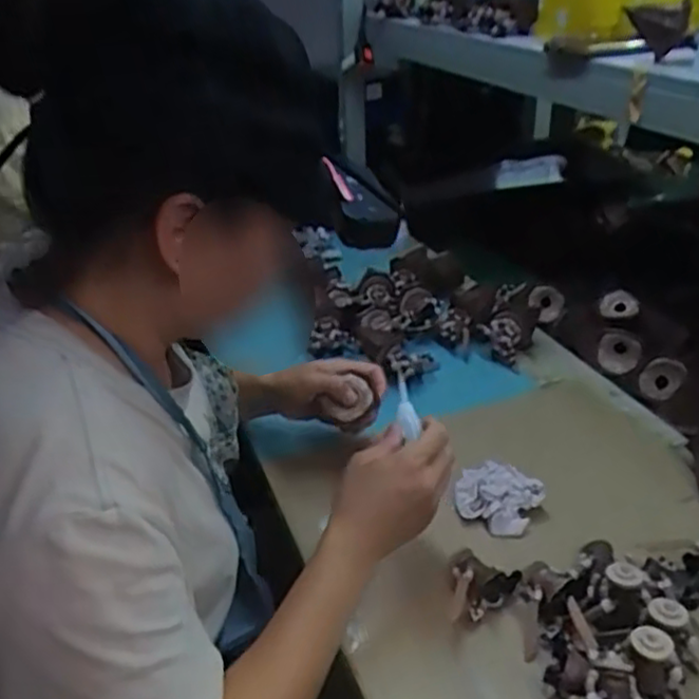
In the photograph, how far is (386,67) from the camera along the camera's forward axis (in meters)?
2.535

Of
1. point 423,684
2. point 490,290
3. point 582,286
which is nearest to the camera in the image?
point 423,684

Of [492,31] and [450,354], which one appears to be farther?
[492,31]

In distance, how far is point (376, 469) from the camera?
566 millimetres

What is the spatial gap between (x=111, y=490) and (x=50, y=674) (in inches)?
4.24

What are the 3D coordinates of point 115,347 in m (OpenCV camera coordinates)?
(-0.165, -0.001, 0.519)

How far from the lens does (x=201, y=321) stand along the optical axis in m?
0.535

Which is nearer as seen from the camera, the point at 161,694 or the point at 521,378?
the point at 161,694

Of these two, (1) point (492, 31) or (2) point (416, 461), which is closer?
(2) point (416, 461)

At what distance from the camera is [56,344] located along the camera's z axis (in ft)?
1.559

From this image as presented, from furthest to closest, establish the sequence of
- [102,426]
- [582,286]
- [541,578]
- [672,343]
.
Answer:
[582,286], [672,343], [541,578], [102,426]

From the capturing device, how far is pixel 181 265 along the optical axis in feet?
1.638

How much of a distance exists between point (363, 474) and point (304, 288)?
17.11 inches

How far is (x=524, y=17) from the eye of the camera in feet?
3.606

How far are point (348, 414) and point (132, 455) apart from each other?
286 mm

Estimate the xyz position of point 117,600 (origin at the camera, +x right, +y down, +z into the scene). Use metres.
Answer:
(-0.136, 0.147, 0.431)

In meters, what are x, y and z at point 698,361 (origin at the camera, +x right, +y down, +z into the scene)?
(0.404, 0.014, 0.851)

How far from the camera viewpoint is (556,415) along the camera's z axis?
0.837 meters

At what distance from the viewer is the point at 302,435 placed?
0.788 meters

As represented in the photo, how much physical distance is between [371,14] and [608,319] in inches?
32.04

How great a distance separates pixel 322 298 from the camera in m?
1.005

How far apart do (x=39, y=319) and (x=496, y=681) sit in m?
0.414

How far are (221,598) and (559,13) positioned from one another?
0.813 meters
